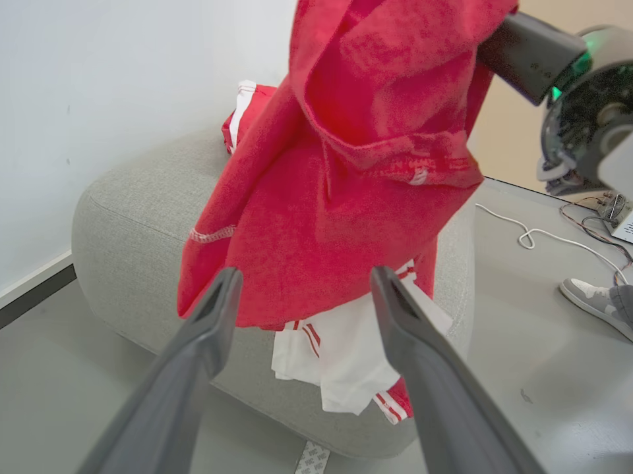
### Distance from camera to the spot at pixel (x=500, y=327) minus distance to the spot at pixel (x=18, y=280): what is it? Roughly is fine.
The spot at pixel (x=500, y=327) is farther from the camera than the spot at pixel (x=18, y=280) by 252mm.

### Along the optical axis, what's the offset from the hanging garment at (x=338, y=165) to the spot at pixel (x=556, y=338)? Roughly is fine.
In this image, the spot at pixel (x=556, y=338) is behind the hanging garment at (x=338, y=165) by roughly 647mm.

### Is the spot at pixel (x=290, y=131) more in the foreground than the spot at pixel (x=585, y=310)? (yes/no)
Yes

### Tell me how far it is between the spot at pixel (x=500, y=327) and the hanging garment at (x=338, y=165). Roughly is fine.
The estimated distance from the hanging garment at (x=338, y=165) to the spot at pixel (x=500, y=327) is 837mm.

